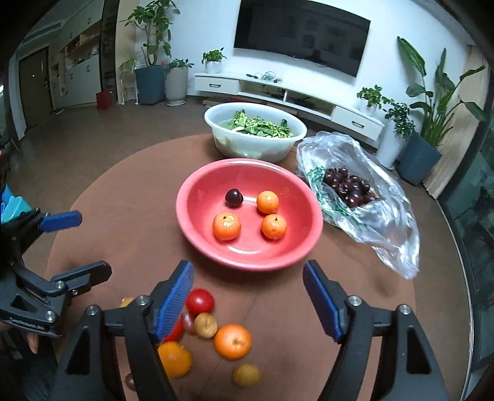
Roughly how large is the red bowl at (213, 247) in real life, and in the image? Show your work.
True size ≈ 18.8 cm
Opposite edges: (176, 198), (321, 232)
Size in pixels = √((321 − 176)² + (232 − 198)²) = 149 px
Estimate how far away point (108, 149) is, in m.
1.22
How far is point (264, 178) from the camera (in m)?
0.31
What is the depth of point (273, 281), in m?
0.23
